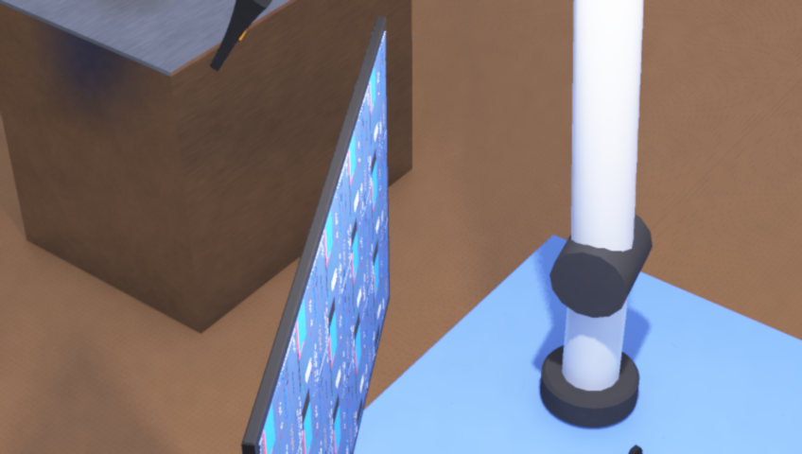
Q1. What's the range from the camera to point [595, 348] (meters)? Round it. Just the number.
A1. 1.5

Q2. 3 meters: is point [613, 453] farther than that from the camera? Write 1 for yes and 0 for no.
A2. 0

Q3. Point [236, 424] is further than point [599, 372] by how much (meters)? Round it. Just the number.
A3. 1.0

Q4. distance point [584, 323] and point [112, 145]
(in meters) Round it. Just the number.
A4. 1.2

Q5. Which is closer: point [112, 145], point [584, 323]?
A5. point [584, 323]

